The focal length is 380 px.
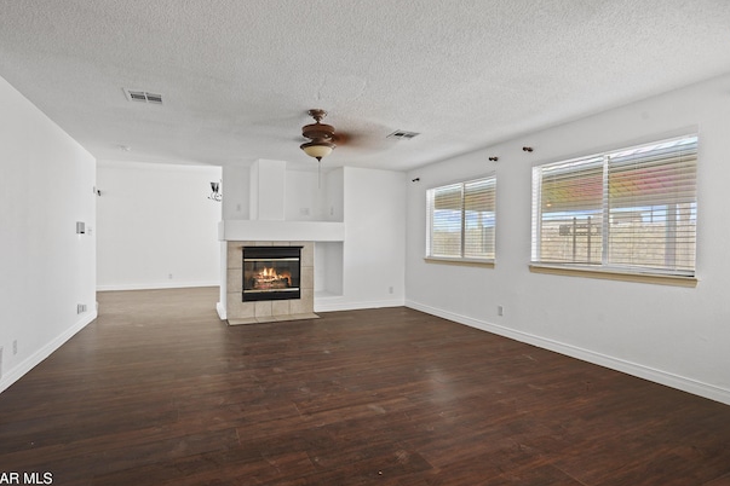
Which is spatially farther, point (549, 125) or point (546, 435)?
point (549, 125)

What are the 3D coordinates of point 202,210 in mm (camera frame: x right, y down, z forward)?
(-4216, -831, 9855)

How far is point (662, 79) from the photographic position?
3.08 metres

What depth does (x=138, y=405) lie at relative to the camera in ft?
9.04

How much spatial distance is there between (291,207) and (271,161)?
4.04 ft

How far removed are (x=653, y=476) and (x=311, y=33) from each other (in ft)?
10.3

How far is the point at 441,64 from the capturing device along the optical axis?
2.83 meters

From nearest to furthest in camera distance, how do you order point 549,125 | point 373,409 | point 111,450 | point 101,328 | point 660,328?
point 111,450, point 373,409, point 660,328, point 549,125, point 101,328

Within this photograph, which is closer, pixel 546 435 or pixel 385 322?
pixel 546 435

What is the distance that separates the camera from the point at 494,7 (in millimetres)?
2133

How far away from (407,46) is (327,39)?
53 centimetres

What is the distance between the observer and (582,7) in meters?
2.14

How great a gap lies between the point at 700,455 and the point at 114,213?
10.5m

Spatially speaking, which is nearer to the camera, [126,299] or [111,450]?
[111,450]

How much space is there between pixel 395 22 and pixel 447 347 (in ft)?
11.0

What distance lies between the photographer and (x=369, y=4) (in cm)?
209

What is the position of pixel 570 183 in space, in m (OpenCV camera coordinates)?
(2.23, -0.65, 4.21)

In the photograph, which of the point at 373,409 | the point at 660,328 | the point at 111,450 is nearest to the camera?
the point at 111,450

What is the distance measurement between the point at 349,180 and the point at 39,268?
14.4 ft

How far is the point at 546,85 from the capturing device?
3.20 metres

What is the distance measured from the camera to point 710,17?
224cm

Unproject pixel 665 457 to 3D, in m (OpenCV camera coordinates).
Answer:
(1.69, 1.21, 2.20)

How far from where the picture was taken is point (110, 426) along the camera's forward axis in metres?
2.43
